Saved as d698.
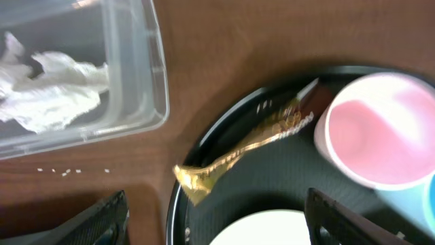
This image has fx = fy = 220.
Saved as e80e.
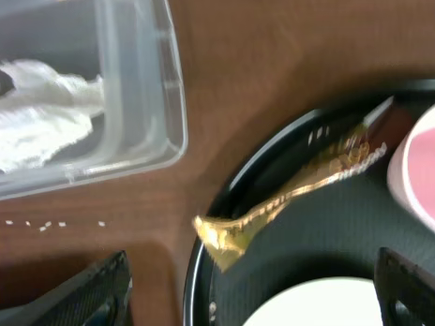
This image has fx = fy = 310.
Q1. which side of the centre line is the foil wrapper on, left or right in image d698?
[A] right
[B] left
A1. A

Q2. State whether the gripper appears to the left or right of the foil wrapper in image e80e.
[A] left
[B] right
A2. A

